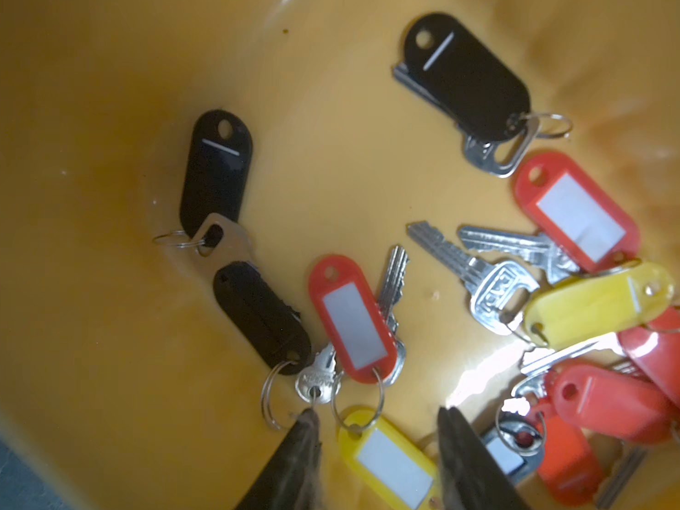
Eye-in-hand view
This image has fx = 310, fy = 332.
Q1. After turning the image 90 degrees clockwise, is the red-tagged key at (561, 199) above or below the black-tagged key at (454, 67)?
A1. below

Q2. If columns are counted from the image's right edge, is the black-tagged key at (454, 67)'s column number minus the red-tagged key at (561, 199)'s negative or positive?
A2. positive

Q3. If the photo were a map with north at the top, would the black-tagged key at (454, 67) be south of the red-tagged key at (561, 199)?
A3. no

